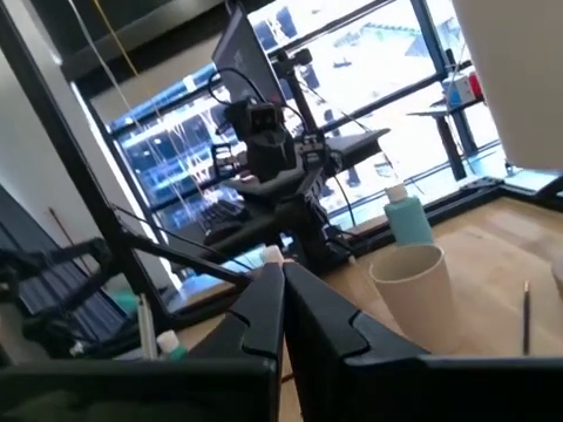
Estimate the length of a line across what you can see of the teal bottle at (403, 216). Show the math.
Real size ≈ 4.9 cm
Opposite edges: (388, 222), (424, 210)
Apparent size = √((424 - 388)² + (222 - 210)²) = 38 px
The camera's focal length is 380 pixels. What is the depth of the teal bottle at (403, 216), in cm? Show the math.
Depth = focal length · real size / apparent size = 380 · 4.9 / 38 = 49.0 cm
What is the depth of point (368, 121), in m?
3.673
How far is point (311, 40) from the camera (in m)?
3.594
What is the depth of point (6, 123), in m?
3.453
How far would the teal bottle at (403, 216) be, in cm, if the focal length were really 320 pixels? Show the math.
Depth = focal length · real size / apparent size = 320 · 4.9 / 38 = 41.3 cm
